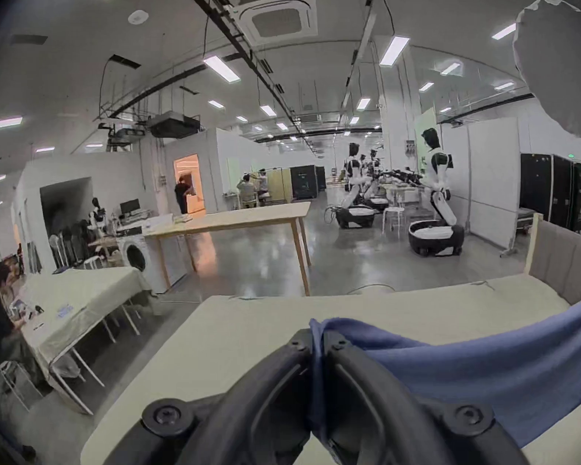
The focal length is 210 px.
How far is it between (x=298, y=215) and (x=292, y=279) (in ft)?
2.817

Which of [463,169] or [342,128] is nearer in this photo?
[463,169]

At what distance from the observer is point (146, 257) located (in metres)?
2.022

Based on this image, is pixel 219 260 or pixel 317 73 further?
pixel 317 73

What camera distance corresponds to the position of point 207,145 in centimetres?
626.7

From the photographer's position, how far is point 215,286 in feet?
7.519

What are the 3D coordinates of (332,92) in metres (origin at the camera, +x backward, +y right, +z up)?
(-7.057, 1.532, 5.640)

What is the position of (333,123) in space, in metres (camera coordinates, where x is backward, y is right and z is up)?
(-7.449, 1.605, 4.335)

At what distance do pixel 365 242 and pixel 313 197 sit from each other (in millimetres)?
4950

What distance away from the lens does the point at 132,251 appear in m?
2.077

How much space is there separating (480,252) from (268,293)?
8.726ft

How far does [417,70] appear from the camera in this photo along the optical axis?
4.739m

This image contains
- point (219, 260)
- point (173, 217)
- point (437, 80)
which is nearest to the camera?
point (173, 217)

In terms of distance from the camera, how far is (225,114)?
7.418 m

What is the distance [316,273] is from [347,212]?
5.394 feet

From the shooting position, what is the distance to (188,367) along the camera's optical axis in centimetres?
63.2

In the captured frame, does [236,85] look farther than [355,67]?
Yes

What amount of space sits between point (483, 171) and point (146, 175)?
28.990 feet

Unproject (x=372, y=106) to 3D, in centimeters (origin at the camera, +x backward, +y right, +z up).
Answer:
(-645.6, 288.8, 472.9)

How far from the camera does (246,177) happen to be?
245.55 inches

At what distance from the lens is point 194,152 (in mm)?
6406

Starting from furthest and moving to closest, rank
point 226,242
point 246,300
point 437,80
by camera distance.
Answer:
point 437,80 > point 226,242 > point 246,300

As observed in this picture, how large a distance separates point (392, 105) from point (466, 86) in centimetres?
449.8
